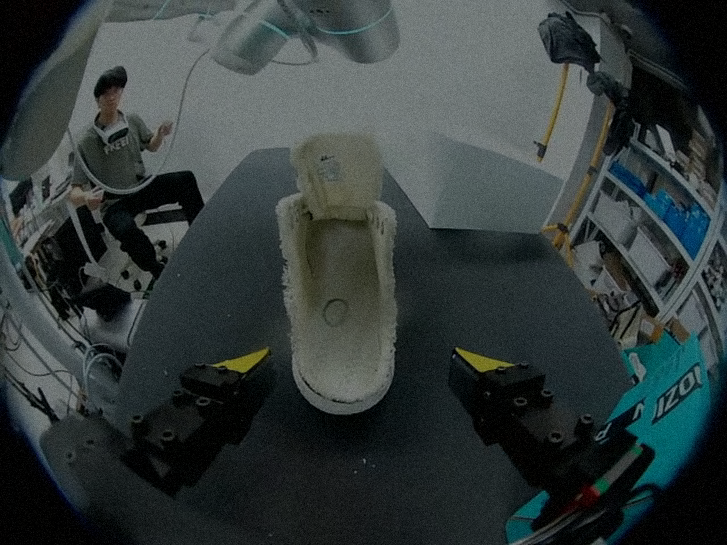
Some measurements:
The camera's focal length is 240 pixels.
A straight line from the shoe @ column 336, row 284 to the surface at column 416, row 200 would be 23.8 centimeters long.
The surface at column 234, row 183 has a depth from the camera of 40.5 centimeters.
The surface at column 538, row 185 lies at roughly 32.6 centimeters from the camera.
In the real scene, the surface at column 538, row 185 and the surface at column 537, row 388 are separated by 41.3 centimeters, point to point.
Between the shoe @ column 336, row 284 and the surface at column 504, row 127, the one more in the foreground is the shoe @ column 336, row 284.
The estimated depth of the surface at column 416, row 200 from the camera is 39.2 centimeters.
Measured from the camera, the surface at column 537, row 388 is 6.3 centimeters away.
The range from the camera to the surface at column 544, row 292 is 28.5 centimeters.
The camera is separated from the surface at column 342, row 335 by 18.2 centimeters.
